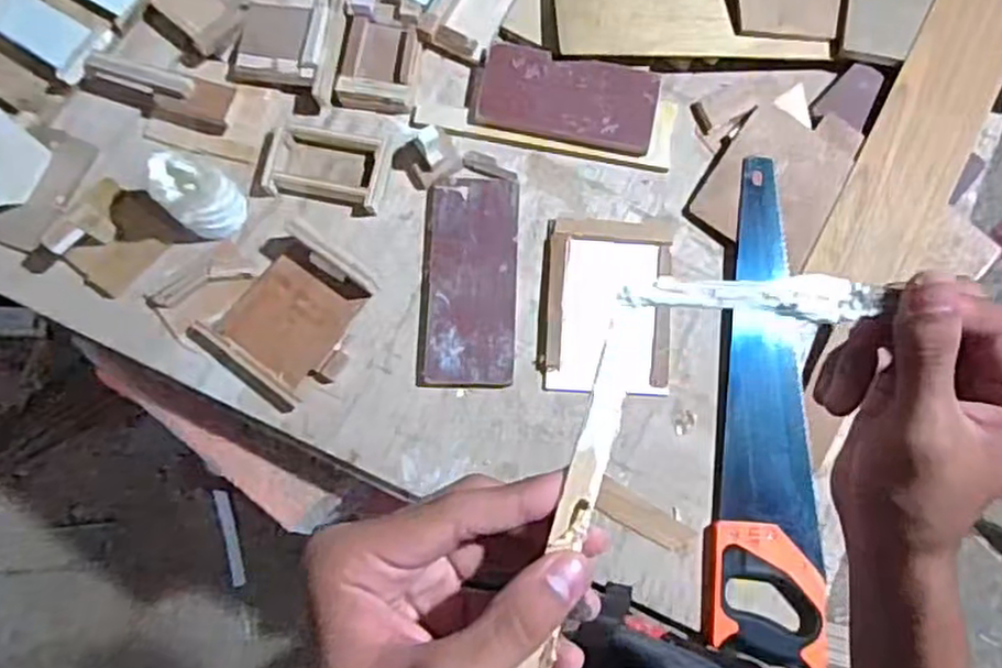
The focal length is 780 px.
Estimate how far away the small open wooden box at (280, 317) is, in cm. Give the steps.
Edges: (338, 253), (242, 375)
True span ≈ 15.5 cm
Span in the image = √((338 - 242)² + (375 - 253)²) = 155 px
Depth = focal length · true span / span in the image = 780 · 15.5 / 155 = 78.0 cm
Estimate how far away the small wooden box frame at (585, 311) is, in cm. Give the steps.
Edges: (586, 220), (586, 392)
True span ≈ 18.3 cm
Span in the image = 392 - 220 = 172 px
Depth = focal length · true span / span in the image = 780 · 18.3 / 172 = 83.0 cm
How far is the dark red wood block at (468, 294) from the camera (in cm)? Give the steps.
Edges: (474, 176), (464, 389)
True span ≈ 22.3 cm
Span in the image = √((474 - 464)² + (389 - 176)²) = 213 px
Depth = focal length · true span / span in the image = 780 · 22.3 / 213 = 81.7 cm
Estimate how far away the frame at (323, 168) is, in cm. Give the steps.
Edges: (263, 152), (385, 181)
True span ≈ 13.2 cm
Span in the image = √((385 - 263)² + (181 - 152)²) = 125 px
Depth = focal length · true span / span in the image = 780 · 13.2 / 125 = 82.4 cm
